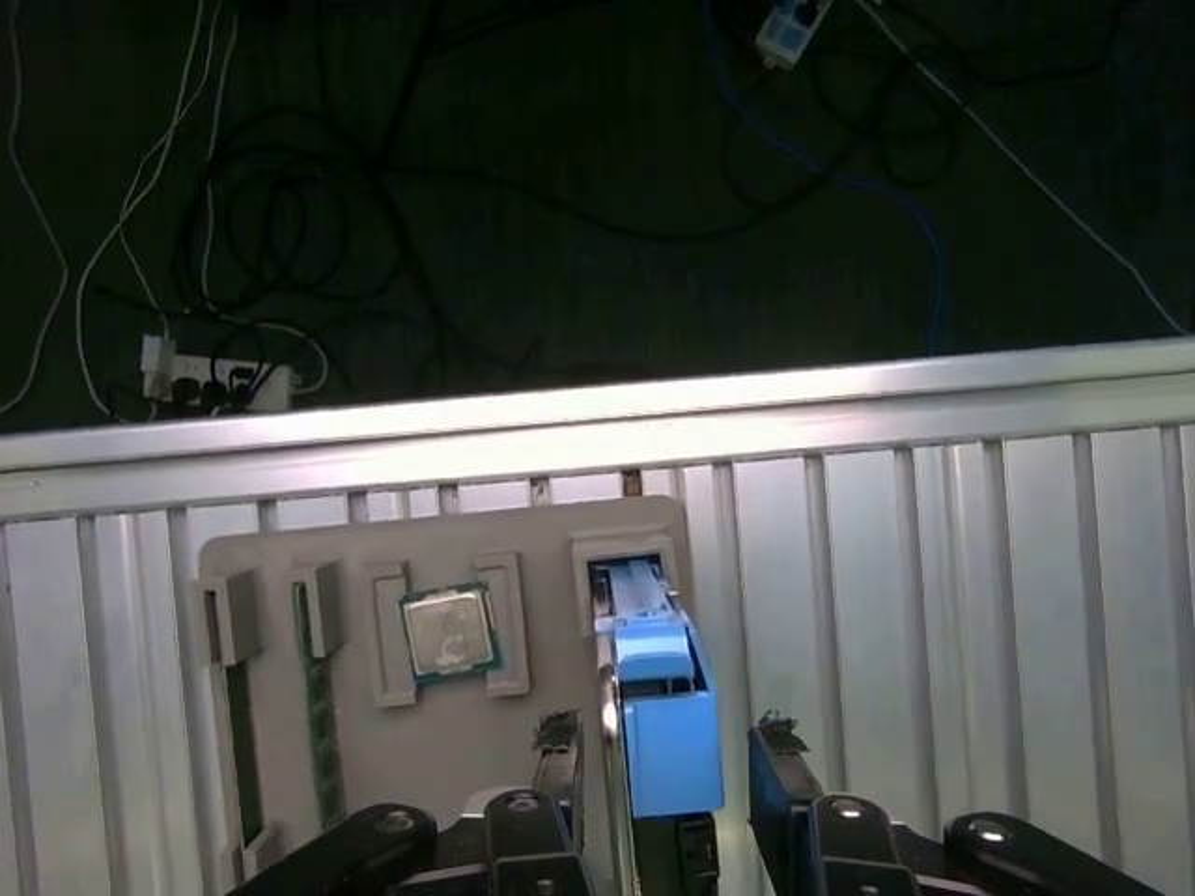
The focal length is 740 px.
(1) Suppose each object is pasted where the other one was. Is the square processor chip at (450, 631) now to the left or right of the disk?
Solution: right
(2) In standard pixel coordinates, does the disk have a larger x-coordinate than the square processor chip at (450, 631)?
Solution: yes
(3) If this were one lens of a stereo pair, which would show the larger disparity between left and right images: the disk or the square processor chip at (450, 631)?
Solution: the disk
